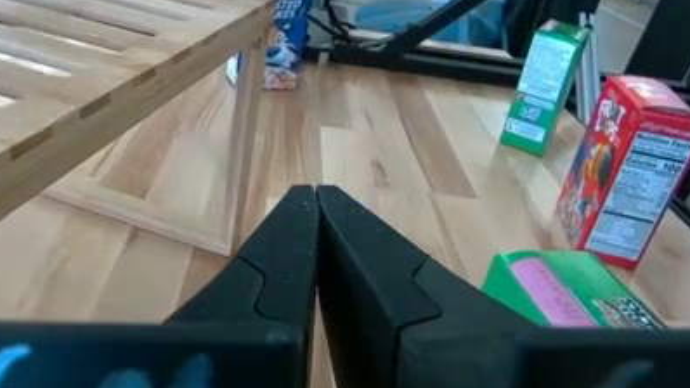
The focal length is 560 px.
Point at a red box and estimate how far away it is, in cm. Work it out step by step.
Position in the image: (644, 134)
Endpoints: (579, 149), (673, 189)
Span in the image = √((673 - 579)² + (189 - 149)²) = 102 px
Actual span ≈ 7.1 cm
Depth = focal length × actual span / span in the image = 560 × 7.1 / 102 = 39.0 cm
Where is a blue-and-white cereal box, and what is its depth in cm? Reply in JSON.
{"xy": [293, 12], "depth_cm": 60.8}
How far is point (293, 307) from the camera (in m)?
0.061
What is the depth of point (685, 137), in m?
0.357
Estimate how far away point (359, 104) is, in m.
0.624
